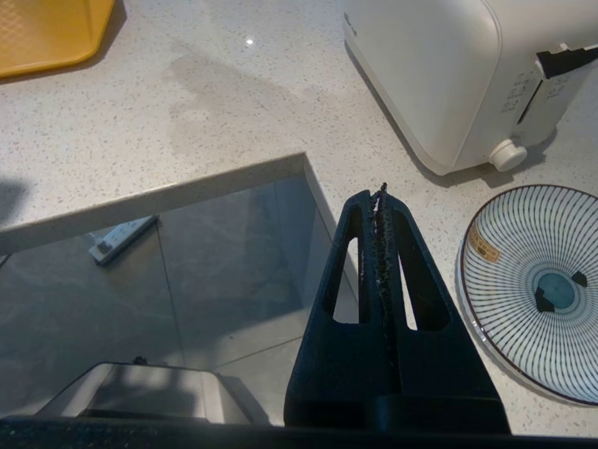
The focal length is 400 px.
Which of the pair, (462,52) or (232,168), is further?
(232,168)

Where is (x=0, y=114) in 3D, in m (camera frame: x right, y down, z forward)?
(-0.294, -0.109, 0.418)

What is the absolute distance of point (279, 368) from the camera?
1.105 meters

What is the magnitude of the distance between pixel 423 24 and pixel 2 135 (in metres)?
0.401

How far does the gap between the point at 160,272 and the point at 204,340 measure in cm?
24.7

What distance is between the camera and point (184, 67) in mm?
452

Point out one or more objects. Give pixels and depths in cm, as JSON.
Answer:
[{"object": "striped plate", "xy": [575, 292], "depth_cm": 34.6}]

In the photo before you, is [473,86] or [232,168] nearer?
[473,86]

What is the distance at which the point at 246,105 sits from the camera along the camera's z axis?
428mm

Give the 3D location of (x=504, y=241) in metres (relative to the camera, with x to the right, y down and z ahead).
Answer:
(0.189, 0.015, 0.350)

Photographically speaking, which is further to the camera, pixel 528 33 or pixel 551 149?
pixel 551 149

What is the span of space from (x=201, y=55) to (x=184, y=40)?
0.033 metres

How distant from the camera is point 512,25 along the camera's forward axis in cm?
24.6

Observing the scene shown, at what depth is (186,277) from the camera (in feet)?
3.966

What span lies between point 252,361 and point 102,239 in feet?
1.856

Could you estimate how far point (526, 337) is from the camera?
320mm

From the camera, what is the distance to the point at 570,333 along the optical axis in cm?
32.4

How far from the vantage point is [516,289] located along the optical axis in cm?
34.1
